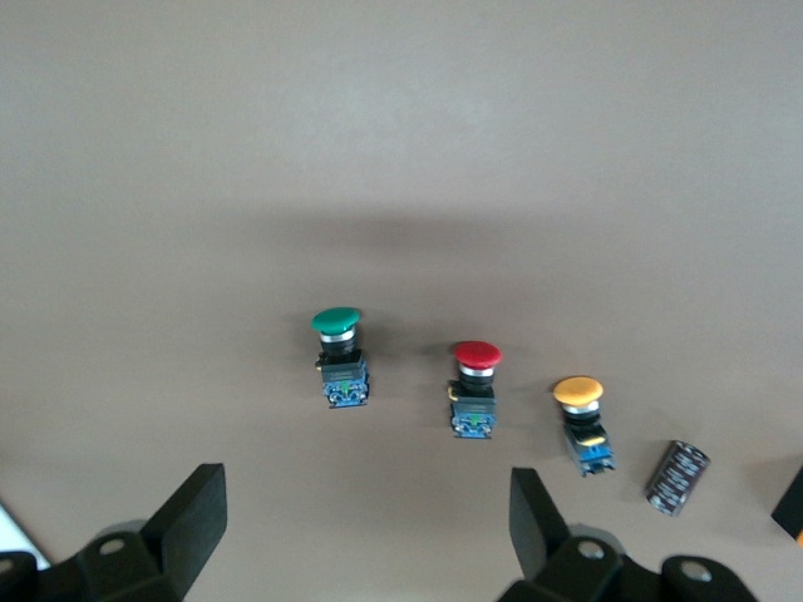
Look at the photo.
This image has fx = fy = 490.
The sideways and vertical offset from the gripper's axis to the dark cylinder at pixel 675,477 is 25.5 centimetres right and 12.6 centimetres down.
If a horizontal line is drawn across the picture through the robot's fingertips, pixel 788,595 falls below it.
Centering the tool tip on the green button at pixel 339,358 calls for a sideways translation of 4.0 centimetres left.
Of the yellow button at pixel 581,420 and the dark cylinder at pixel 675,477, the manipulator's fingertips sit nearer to the yellow button.
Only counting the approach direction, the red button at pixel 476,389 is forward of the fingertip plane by 23.4 centimetres.
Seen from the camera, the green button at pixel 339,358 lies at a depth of 39.6 centimetres.
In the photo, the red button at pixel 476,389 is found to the right of the gripper.
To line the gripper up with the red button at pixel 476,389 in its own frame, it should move 7.2 centimetres right and 3.9 centimetres down.
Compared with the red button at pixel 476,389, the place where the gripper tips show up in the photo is lower.
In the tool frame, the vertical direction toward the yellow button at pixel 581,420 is down.
